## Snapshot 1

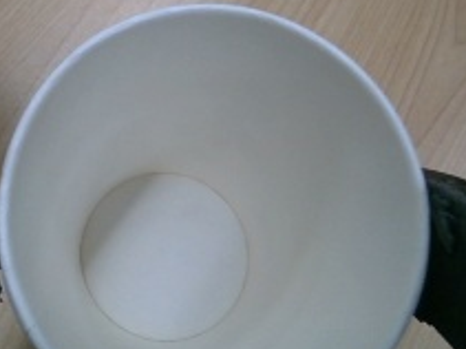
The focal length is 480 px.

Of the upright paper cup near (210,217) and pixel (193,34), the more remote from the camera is the upright paper cup near (210,217).
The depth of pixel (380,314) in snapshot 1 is 8 centimetres.
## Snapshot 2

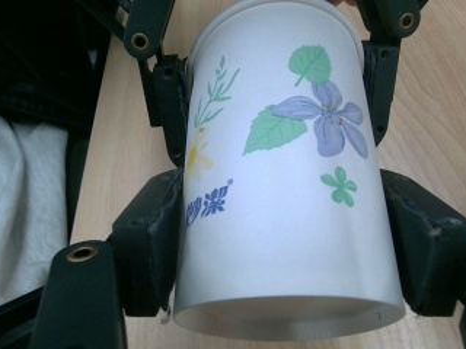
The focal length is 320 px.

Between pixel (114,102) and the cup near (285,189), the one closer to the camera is the cup near (285,189).
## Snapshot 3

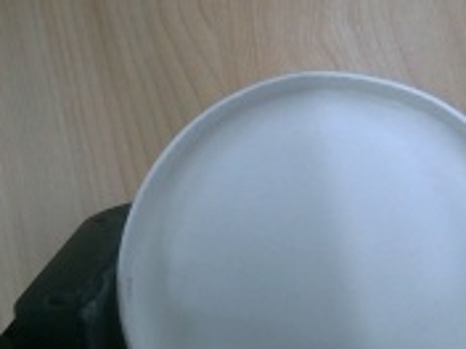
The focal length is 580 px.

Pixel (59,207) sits 26 centimetres from the camera.
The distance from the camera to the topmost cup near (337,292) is 7 centimetres.
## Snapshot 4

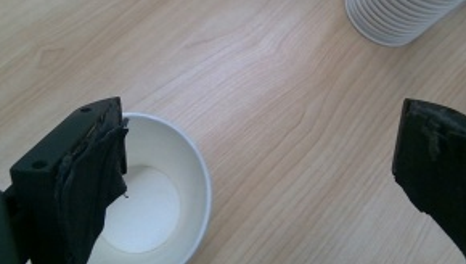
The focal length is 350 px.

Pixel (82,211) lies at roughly 7 centimetres from the camera.
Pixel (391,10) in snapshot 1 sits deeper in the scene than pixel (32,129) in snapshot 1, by 14 centimetres.
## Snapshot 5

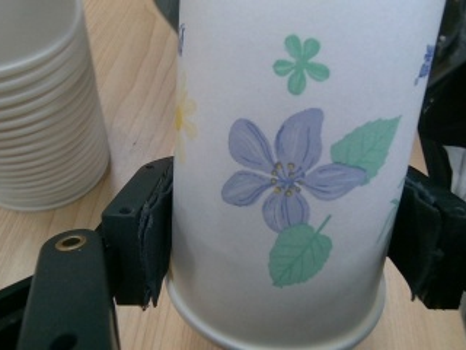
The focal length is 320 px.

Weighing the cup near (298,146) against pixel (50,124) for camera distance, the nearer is the cup near (298,146).
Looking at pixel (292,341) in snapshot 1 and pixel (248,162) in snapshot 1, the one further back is pixel (248,162) in snapshot 1.
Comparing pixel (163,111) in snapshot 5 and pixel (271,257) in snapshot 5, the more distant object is pixel (163,111) in snapshot 5.
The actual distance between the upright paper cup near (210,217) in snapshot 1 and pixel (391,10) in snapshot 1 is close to 13 centimetres.
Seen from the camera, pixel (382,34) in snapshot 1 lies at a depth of 20 centimetres.
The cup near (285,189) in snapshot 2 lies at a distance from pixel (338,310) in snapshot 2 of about 3 centimetres.
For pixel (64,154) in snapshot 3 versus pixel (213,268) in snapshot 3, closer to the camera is pixel (213,268) in snapshot 3.
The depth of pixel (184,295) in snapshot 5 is 9 centimetres.
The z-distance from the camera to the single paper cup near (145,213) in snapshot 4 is 22 centimetres.
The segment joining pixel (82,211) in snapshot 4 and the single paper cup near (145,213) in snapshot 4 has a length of 15 centimetres.
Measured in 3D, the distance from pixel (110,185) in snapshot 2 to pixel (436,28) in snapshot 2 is 28 centimetres.
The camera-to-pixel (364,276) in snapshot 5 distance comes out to 8 centimetres.
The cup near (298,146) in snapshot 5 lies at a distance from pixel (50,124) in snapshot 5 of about 11 centimetres.
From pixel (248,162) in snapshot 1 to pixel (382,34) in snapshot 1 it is 12 centimetres.
